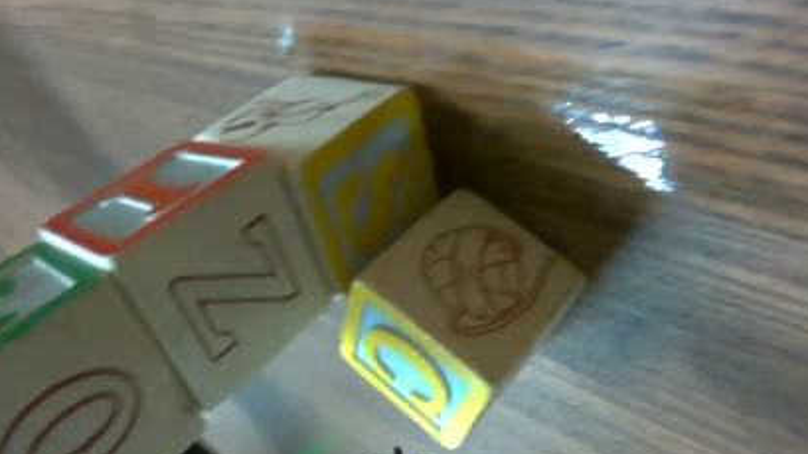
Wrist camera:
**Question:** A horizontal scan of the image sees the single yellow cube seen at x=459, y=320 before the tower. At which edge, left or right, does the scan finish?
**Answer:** left

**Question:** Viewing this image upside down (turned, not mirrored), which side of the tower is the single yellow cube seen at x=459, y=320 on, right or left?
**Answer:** left

